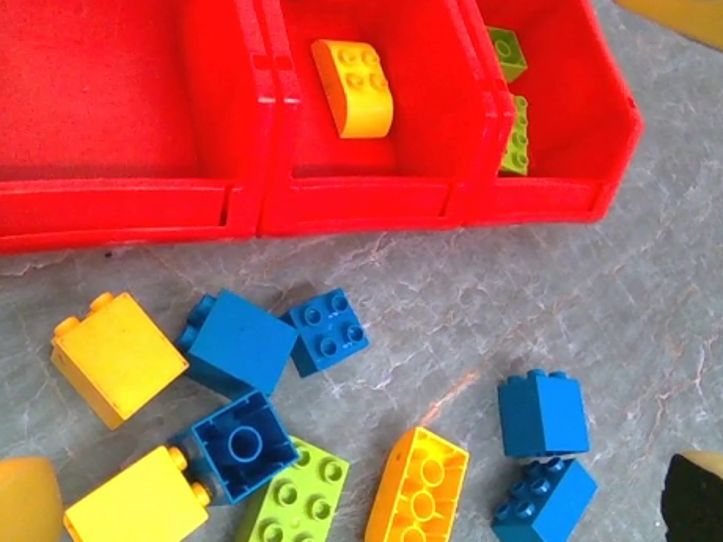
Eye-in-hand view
As viewed by the camera, the gripper fingers sit, relative to the yellow brick located at (418,500), on the left.
Measured against the green brick located at (286,527), the yellow brick located at (418,500) falls to the right in the image.
